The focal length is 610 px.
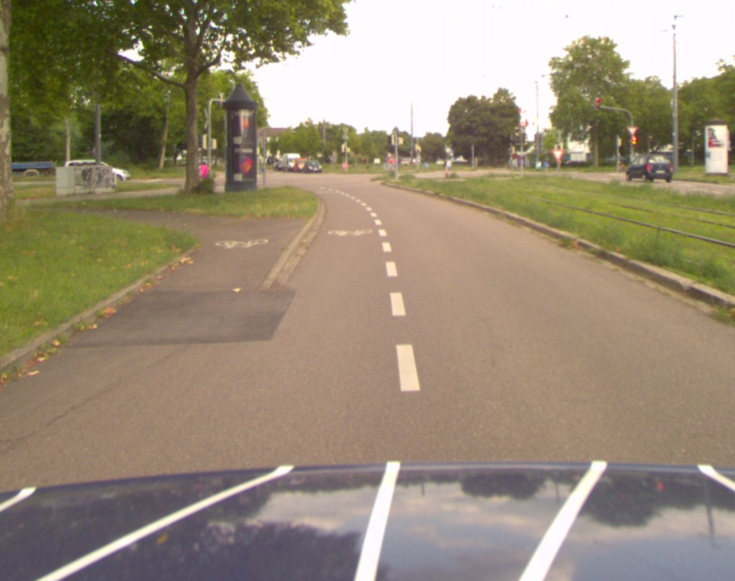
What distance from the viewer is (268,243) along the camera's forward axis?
11396mm

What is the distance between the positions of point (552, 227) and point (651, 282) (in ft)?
14.1

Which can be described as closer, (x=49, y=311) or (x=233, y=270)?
(x=49, y=311)

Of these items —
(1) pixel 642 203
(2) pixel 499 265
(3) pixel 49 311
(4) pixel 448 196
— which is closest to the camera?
(3) pixel 49 311

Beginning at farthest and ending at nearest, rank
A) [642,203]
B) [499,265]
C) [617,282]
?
[642,203] > [499,265] > [617,282]

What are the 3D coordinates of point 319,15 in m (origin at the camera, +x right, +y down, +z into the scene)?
(-1.17, -6.60, 13.81)

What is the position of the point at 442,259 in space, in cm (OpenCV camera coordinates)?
(120, -51, 968)

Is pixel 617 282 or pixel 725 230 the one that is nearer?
pixel 617 282

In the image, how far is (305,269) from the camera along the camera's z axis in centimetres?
935

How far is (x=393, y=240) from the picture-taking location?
11.9 m

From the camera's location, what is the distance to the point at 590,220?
14925mm

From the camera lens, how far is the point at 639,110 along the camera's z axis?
246 feet

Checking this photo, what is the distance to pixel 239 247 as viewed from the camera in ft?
36.5

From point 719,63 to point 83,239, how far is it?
226ft

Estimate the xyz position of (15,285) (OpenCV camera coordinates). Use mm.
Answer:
(-4077, -107, 7425)

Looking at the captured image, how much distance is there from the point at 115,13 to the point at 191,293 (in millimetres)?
13797

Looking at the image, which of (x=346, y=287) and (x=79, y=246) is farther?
(x=79, y=246)

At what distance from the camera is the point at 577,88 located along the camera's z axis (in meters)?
73.8

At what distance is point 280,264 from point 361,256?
5.00 ft

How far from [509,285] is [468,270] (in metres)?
1.03

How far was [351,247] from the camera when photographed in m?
11.2

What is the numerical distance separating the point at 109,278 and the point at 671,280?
6.94 metres

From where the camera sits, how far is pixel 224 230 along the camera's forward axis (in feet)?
44.5
